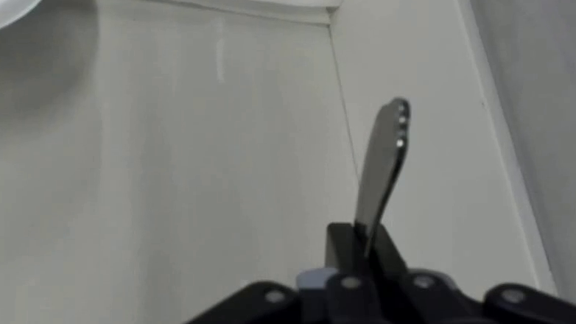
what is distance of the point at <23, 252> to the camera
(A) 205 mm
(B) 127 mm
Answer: (A)
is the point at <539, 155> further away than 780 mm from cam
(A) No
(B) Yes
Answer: (A)
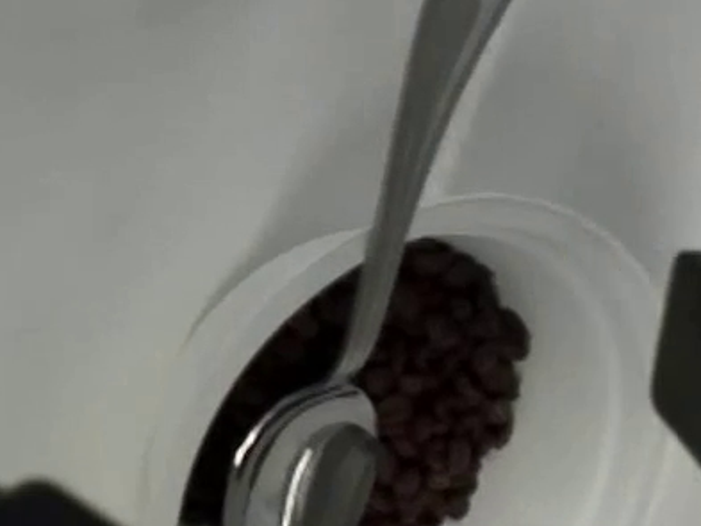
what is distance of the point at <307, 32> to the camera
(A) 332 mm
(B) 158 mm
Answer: (A)
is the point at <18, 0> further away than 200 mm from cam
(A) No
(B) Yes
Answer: (B)
